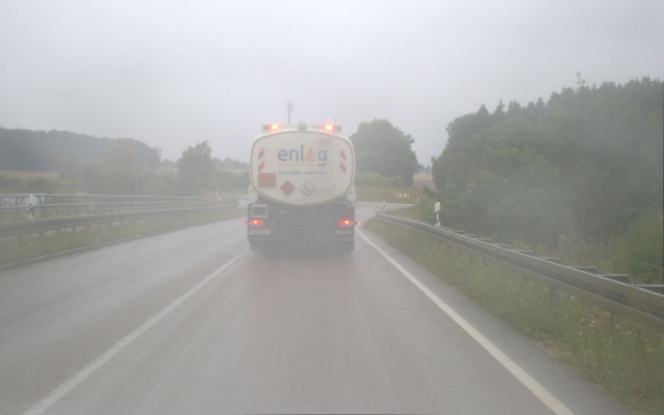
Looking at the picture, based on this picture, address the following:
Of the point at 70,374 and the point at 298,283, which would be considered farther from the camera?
the point at 298,283

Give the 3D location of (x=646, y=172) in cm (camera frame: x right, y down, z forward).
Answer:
(912, -89, 3406)

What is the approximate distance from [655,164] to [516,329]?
71.3 ft

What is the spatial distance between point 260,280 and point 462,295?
30.9 feet

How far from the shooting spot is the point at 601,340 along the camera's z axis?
35.6ft

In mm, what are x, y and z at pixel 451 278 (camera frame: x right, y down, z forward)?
(2073, 1283, 20211)

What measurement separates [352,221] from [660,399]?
1759 cm

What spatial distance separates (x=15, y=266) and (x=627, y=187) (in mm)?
17559

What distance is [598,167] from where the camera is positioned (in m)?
32.6

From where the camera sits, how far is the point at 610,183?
3127 centimetres

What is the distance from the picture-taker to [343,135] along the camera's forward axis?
86.6 feet

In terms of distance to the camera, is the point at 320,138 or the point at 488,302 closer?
the point at 488,302

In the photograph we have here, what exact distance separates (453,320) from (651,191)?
20841mm

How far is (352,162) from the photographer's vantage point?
2641 cm

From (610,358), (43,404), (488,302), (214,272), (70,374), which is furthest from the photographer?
(214,272)

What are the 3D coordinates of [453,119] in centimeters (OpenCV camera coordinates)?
(272, -184, 2613)

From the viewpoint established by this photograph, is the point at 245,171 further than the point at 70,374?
Yes

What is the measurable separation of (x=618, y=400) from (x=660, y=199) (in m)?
26.4

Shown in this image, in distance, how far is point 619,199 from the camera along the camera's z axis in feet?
106

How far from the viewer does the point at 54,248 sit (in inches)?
1035

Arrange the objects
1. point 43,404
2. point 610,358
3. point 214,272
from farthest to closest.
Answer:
point 214,272 > point 610,358 > point 43,404

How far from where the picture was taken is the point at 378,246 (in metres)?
26.1

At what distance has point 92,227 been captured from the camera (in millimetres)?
34735
